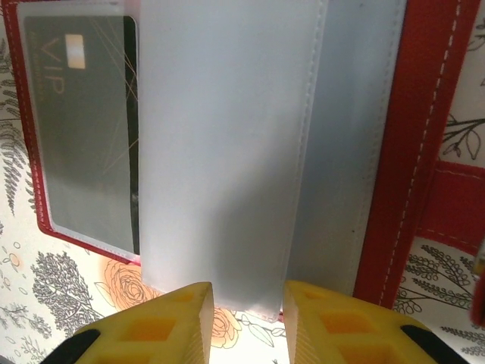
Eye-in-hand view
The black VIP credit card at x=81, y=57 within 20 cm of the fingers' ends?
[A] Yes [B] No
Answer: [A]
